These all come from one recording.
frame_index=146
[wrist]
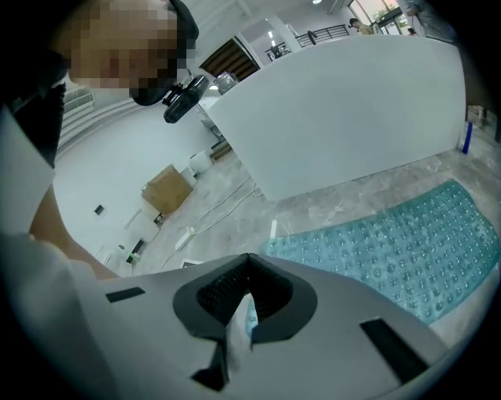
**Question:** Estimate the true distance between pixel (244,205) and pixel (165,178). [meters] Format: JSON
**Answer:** {"answer_m": 1.72}

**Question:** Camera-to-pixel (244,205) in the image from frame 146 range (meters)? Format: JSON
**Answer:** {"answer_m": 0.82}

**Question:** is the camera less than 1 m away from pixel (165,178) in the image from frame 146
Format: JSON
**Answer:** {"answer": false}

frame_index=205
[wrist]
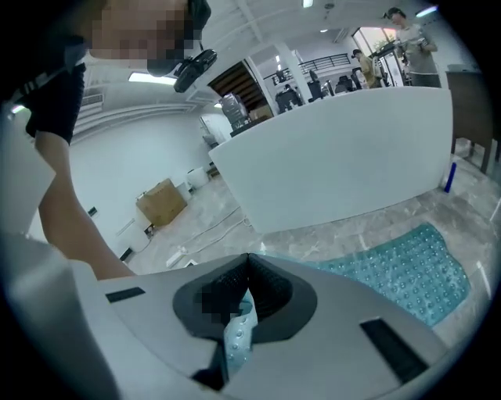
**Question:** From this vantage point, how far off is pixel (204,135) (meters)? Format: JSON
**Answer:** {"answer_m": 4.09}

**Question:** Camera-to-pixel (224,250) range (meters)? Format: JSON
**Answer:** {"answer_m": 0.76}

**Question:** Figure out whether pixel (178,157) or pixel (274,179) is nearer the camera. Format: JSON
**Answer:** {"answer": "pixel (274,179)"}

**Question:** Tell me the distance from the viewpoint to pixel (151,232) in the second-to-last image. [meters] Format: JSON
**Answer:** {"answer_m": 1.45}

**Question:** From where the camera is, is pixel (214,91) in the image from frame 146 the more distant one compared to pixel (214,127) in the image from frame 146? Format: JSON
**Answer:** {"answer": true}

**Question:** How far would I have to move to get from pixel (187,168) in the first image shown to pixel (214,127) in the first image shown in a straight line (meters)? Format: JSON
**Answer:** {"answer_m": 2.51}

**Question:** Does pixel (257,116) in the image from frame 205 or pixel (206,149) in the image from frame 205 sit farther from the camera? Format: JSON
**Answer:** {"answer": "pixel (206,149) in the image from frame 205"}

